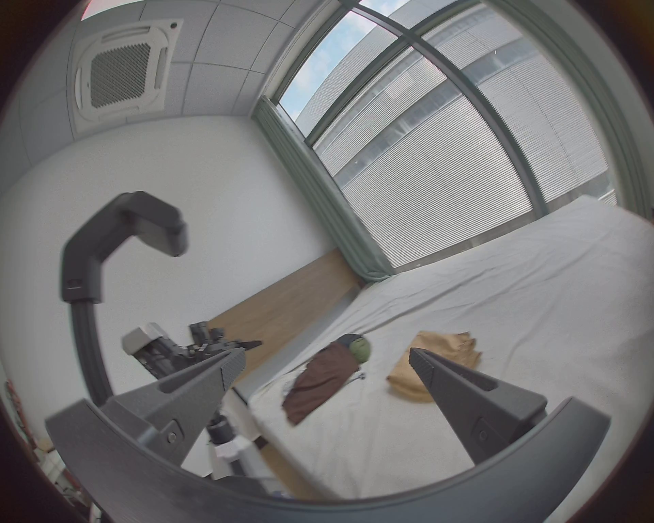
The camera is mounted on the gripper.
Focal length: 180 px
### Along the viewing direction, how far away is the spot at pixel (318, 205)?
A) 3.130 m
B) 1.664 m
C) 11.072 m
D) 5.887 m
B

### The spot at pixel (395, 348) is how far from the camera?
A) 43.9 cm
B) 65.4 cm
B

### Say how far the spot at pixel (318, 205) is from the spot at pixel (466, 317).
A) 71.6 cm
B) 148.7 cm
B

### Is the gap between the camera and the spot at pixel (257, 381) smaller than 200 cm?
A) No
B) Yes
B

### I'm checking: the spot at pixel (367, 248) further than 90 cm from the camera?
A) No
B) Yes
B

